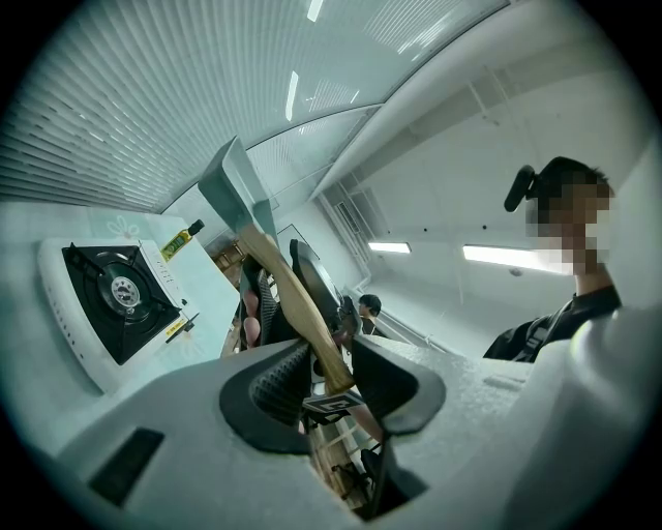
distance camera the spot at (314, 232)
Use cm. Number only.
368.2

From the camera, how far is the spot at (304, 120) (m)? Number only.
0.646

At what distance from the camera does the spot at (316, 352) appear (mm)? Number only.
86

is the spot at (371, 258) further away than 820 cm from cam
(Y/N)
N

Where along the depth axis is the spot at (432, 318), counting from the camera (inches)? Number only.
98.7

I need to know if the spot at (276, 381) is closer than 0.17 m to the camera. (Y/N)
Y

